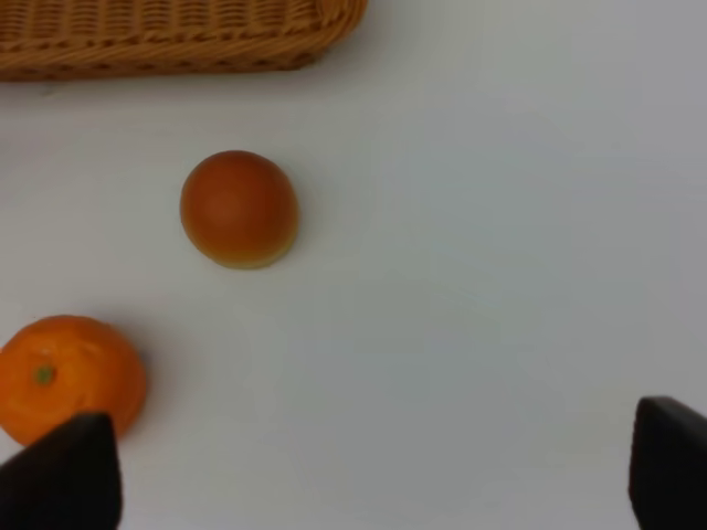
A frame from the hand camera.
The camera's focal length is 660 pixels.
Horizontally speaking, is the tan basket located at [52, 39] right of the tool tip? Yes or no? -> No
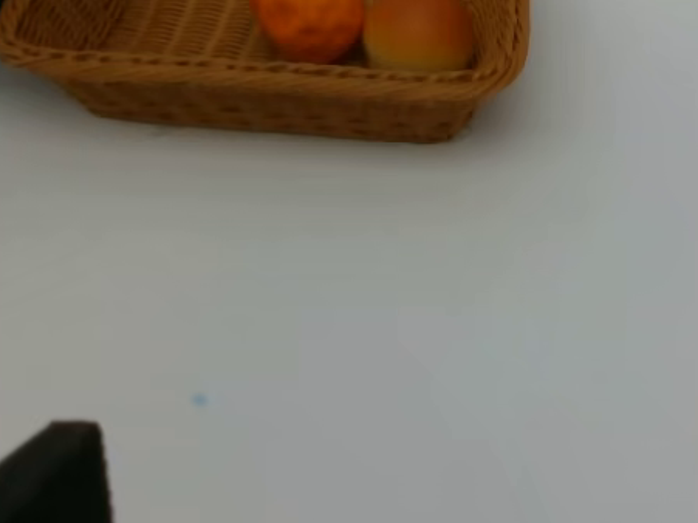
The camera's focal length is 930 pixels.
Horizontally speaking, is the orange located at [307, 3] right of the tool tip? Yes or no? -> No
